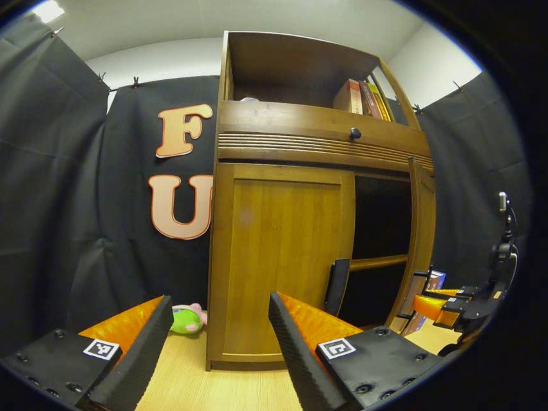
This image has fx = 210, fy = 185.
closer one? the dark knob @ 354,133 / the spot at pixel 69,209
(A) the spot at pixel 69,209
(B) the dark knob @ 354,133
(B)
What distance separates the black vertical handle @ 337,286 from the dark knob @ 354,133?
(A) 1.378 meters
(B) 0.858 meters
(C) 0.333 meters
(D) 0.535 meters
(C)
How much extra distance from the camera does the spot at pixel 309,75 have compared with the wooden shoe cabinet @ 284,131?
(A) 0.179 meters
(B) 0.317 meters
(B)
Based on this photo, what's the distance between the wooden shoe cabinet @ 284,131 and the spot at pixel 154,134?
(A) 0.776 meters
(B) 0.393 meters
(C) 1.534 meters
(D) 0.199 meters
(A)
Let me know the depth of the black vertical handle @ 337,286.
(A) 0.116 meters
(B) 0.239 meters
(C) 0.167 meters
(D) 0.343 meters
(D)
